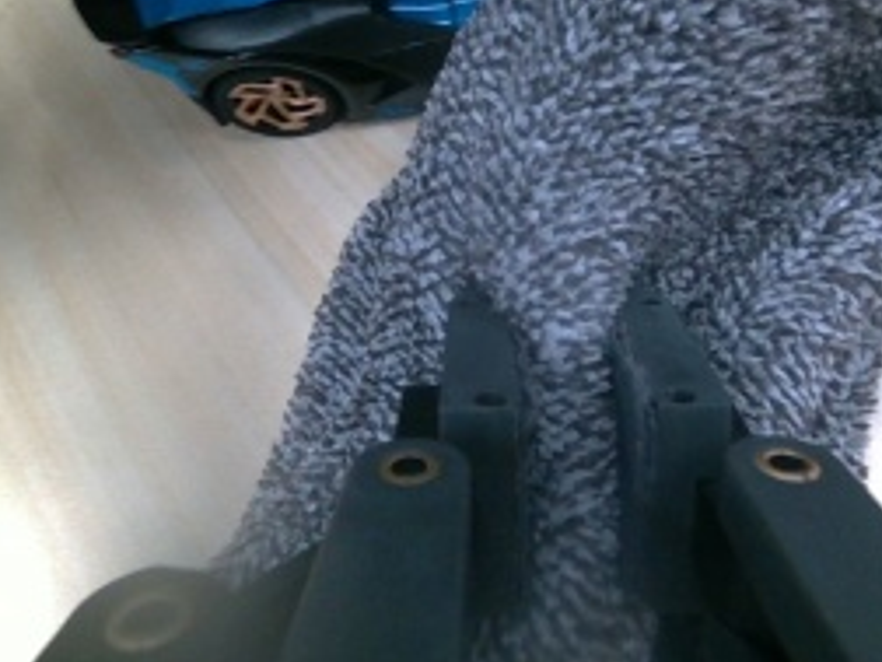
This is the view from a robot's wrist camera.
length the wheel please
Round it. Based on the photo, the length of the wheel is estimated at 1 in.
camera to the grey fuzzy cloth distance pls
Round it. From where the picture was taken, the grey fuzzy cloth is about 3 in away.
Tell me the distance between the wheel at pixel (274, 99) and the grey fuzzy cloth at pixel (750, 78). Round it. The estimated distance from the grey fuzzy cloth at pixel (750, 78) to the wheel at pixel (274, 99) is 4 in.
I'd like the distance from the camera to the wheel. Round it. Seen from the camera, the wheel lies at a depth of 5 in.
